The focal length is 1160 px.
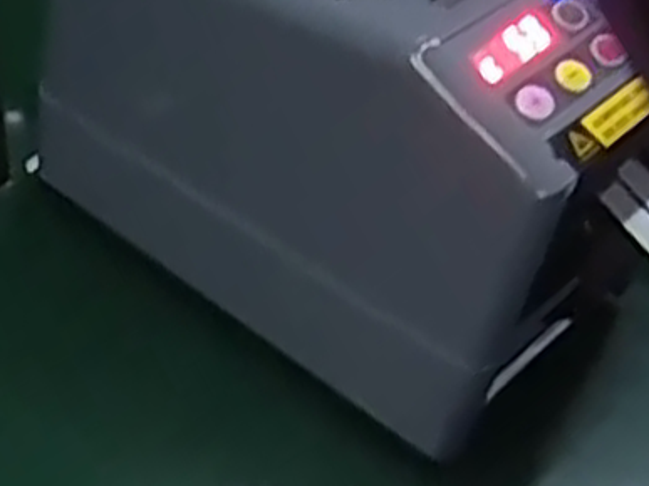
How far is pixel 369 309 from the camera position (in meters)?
0.340

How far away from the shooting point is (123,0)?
354 mm

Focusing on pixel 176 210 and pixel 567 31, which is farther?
pixel 176 210

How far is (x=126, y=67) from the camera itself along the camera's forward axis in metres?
0.367

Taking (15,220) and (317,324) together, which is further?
(15,220)

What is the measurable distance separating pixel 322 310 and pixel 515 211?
86 mm

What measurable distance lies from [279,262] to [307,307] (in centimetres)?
1.7

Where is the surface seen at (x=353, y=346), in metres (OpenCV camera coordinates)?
(0.009, 0.031, 0.352)

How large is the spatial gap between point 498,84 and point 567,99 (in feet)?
0.061

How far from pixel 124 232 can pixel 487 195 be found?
163mm

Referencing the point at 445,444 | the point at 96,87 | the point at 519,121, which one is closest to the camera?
the point at 519,121

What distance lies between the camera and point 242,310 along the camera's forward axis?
1.254 feet

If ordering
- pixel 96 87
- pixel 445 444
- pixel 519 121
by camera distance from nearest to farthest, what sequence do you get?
pixel 519 121
pixel 445 444
pixel 96 87

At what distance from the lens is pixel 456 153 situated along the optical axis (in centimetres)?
29.4

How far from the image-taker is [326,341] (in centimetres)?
35.9

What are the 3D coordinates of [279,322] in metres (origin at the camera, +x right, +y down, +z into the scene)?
(-0.014, 0.025, 0.371)

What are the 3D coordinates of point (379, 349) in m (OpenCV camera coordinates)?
(0.016, 0.032, 0.344)

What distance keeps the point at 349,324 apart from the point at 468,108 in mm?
90

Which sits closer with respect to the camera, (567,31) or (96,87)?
(567,31)

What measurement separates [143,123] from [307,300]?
8.0 centimetres

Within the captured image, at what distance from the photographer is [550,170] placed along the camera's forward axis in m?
0.277

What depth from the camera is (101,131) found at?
15.50 inches

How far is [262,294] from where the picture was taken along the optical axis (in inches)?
14.61
